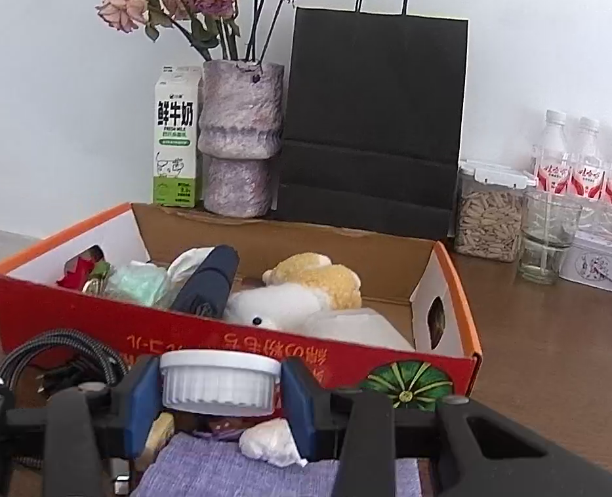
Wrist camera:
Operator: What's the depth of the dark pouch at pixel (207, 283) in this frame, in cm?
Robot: 33.3cm
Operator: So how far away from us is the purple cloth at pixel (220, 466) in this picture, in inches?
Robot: 9.2in
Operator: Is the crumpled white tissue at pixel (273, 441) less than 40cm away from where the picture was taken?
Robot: yep
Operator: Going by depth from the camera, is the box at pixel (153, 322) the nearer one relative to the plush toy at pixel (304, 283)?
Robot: yep
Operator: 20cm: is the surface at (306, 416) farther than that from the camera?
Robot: nope
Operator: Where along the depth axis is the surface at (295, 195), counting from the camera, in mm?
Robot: 710mm
